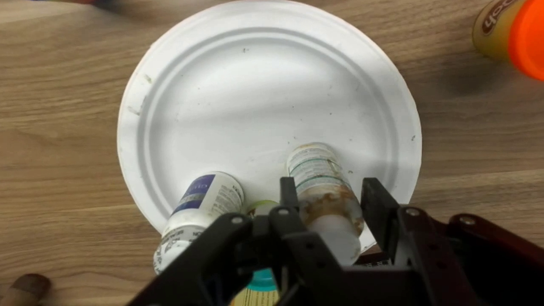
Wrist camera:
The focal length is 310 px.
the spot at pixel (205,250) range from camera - 101 millimetres.
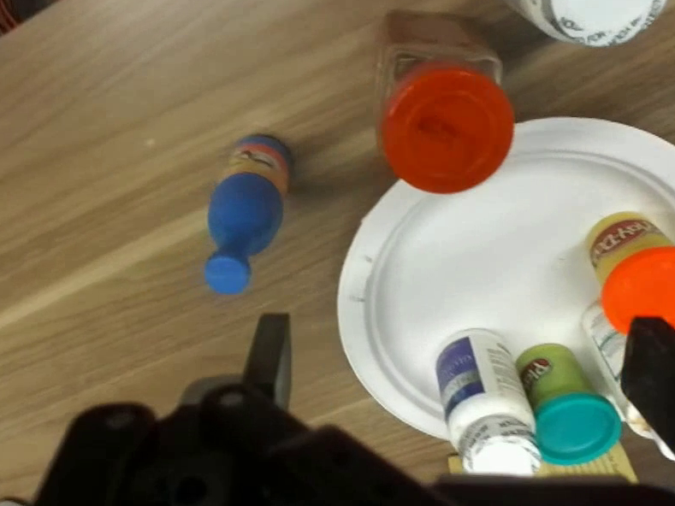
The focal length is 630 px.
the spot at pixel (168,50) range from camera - 300 millimetres.
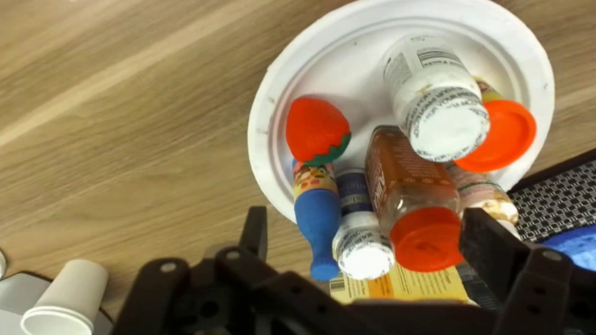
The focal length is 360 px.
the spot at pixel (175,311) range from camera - 93 millimetres.
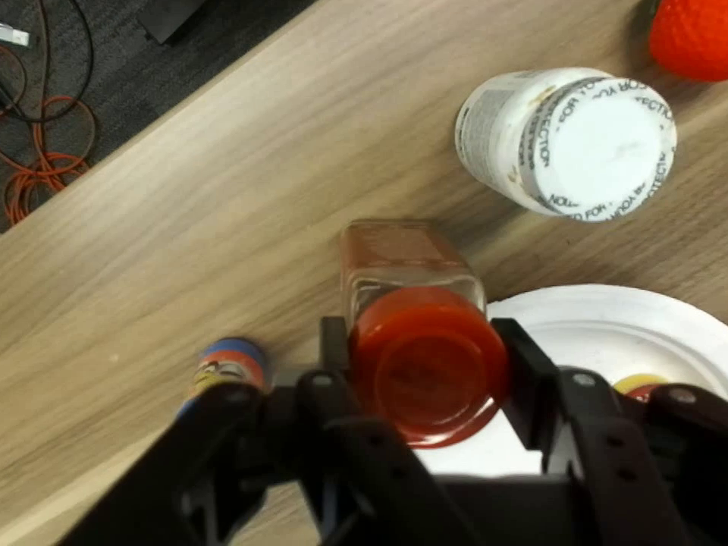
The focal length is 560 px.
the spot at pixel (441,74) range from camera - 230 millimetres.
